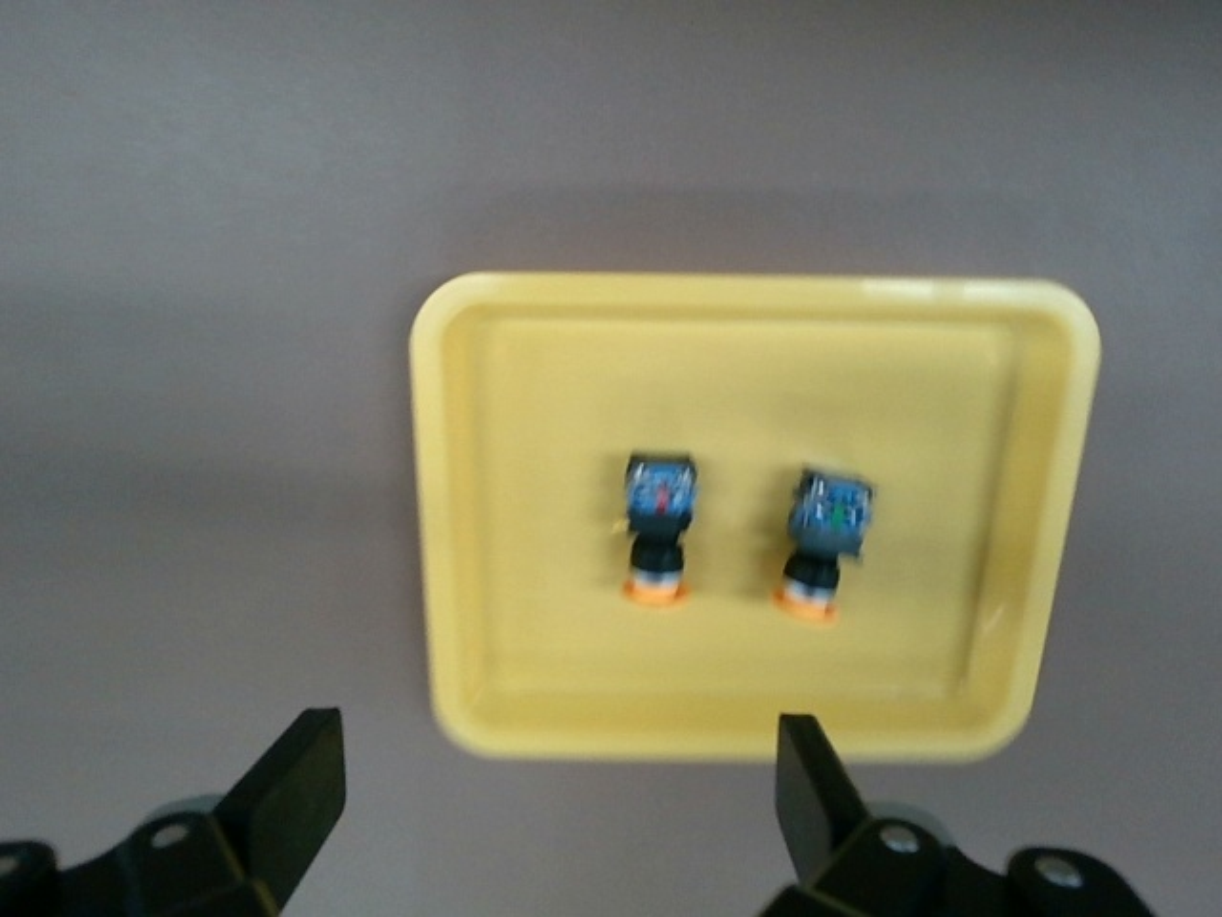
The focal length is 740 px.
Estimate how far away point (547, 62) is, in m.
0.34
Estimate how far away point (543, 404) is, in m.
0.39
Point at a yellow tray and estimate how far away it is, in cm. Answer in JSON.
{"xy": [940, 390], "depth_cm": 38.5}
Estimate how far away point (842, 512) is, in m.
0.37
